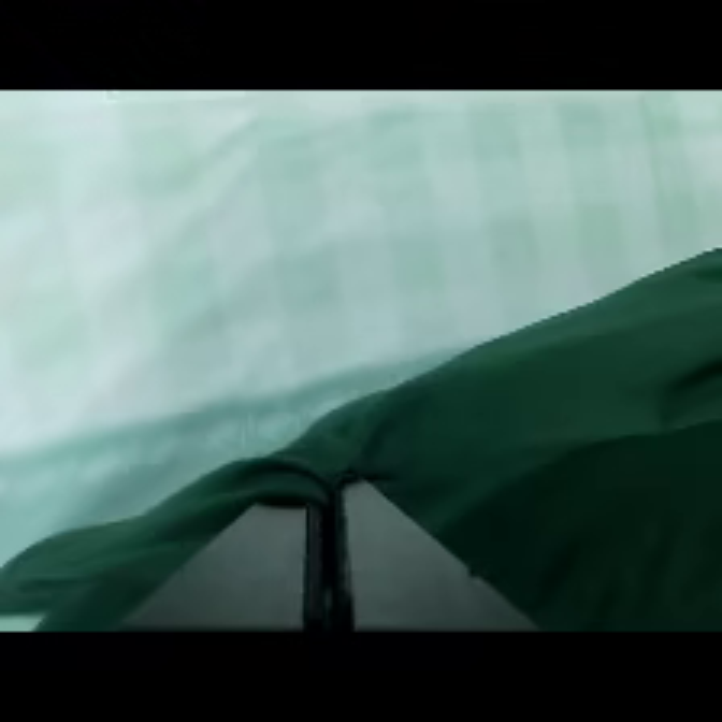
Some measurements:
Measured in 3D, the distance from point <668, 124> to point <46, 388> is 49.9 cm.
Weighing point <124, 410> against point <668, 124> for camera distance, the nearer is point <124, 410>.
The camera sees point <46, 388> at a depth of 41.6 cm.
Point <643, 172> lies at roughly 59.1 cm from the camera.
The camera sees point <130, 340> at a depth of 43.5 cm.
Point <91, 414> has a depth from the camera of 42.3 cm.
Point <107, 169> appears at a camera distance of 44.0 cm.
As the crow flies, point <124, 410> to point <91, 414> is 1.7 cm.
